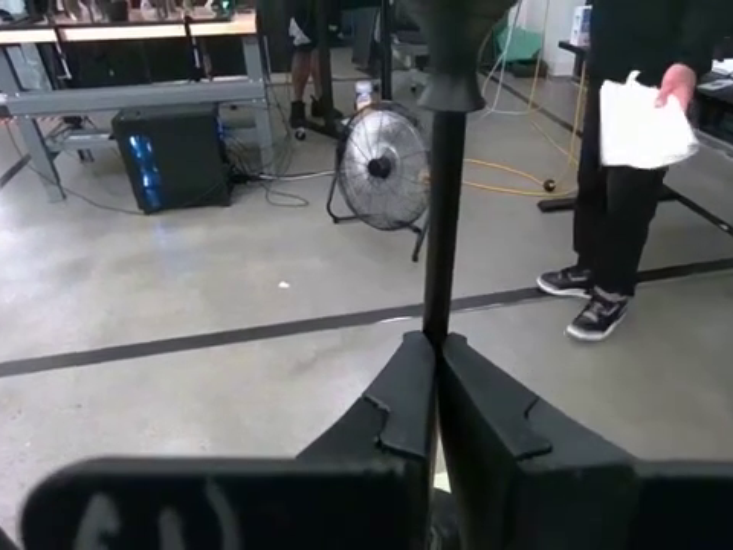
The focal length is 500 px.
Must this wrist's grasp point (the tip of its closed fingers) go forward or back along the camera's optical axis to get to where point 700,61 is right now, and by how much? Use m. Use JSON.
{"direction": "forward", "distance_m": 1.009}

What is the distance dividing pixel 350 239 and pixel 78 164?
1.961 metres

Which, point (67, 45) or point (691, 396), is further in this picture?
point (67, 45)

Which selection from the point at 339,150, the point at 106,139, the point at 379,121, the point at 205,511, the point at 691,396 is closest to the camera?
the point at 205,511

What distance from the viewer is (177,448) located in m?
1.409

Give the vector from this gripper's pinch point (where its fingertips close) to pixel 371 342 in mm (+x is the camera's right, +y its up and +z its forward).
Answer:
(4, -217, 1618)

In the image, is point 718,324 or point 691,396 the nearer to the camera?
point 691,396

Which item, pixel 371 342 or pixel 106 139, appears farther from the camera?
pixel 106 139

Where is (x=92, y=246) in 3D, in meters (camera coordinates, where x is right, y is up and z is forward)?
(-1.254, 0.130, 2.332)

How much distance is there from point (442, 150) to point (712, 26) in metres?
1.379

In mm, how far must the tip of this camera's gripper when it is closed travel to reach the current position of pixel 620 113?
1336

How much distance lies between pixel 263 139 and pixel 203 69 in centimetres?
46.3

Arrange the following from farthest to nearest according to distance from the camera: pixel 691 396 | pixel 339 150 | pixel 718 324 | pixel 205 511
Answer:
1. pixel 339 150
2. pixel 718 324
3. pixel 691 396
4. pixel 205 511

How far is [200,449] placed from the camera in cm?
140.0

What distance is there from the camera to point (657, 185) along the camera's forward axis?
4.568 ft

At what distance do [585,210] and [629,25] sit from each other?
2.029 ft

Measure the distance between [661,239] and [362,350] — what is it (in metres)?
1.518

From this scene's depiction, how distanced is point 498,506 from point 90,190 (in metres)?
3.231

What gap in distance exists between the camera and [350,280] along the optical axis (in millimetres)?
2035

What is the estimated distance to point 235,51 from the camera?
8.734ft

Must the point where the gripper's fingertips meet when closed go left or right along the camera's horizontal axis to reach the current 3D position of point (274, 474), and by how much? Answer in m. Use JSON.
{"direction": "left", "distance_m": 0.022}

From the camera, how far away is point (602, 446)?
0.198 ft

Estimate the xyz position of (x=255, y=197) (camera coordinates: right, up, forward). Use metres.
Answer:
(-0.590, 0.414, 2.696)

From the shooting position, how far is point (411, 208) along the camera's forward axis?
6.942 ft

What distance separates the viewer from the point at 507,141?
3.258 m

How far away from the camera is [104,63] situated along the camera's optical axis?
8.272 feet

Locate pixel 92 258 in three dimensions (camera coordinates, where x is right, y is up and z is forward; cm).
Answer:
(-120.7, 7.1, 224.5)
